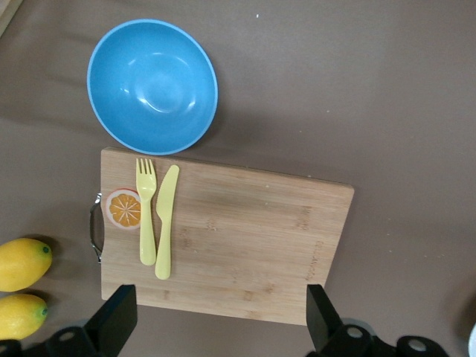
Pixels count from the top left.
Is the orange seen at 123,204 still farther away than 53 centimetres along the line the tool tip is pointing?
Nope
pointing at the orange seen at 123,204: required horizontal and vertical move
In centimeters, please. Roughly is fine.
Left: 14 centimetres; up: 1 centimetre
